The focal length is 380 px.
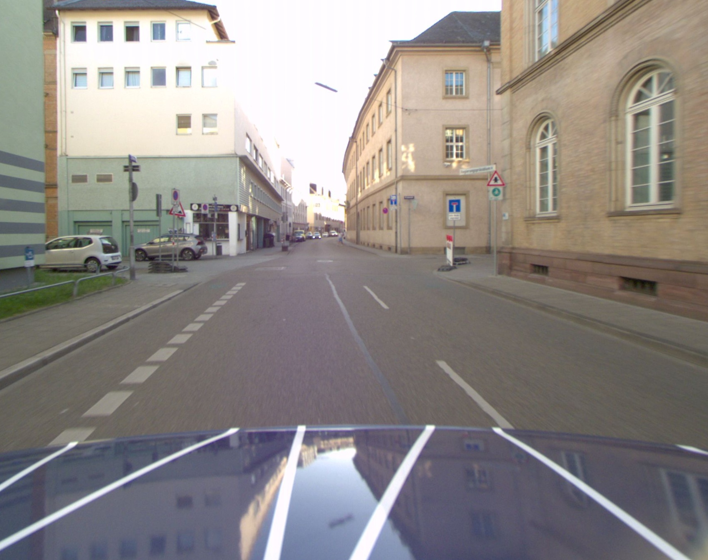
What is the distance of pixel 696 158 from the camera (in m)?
6.76

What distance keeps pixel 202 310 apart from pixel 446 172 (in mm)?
20142

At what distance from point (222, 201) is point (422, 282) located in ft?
50.4

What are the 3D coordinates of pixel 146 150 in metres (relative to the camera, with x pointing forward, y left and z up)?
(21.54, 13.10, 8.05)

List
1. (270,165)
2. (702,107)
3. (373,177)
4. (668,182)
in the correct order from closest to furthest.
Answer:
(702,107), (668,182), (373,177), (270,165)

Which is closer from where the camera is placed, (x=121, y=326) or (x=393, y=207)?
(x=121, y=326)

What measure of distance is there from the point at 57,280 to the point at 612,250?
14117mm

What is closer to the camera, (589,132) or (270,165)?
(589,132)

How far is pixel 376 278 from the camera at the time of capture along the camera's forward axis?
12.8m

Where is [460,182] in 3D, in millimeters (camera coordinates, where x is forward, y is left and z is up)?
(24658, -6505, 6216)

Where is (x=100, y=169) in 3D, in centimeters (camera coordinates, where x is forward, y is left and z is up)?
(2130, 1598, 684)

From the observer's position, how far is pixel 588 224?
366 inches

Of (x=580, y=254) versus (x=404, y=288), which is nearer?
(x=580, y=254)

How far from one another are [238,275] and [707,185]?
12.3 m

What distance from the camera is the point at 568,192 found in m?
9.77

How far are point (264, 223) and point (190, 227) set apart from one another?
14624mm

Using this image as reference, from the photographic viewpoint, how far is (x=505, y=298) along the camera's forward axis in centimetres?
966

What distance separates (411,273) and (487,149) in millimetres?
14217

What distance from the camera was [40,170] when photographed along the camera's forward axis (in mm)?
8939

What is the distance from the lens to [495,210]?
2491 centimetres

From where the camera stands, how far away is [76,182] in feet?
69.5

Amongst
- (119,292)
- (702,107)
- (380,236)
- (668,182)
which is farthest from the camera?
(380,236)

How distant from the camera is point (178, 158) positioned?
21841 mm
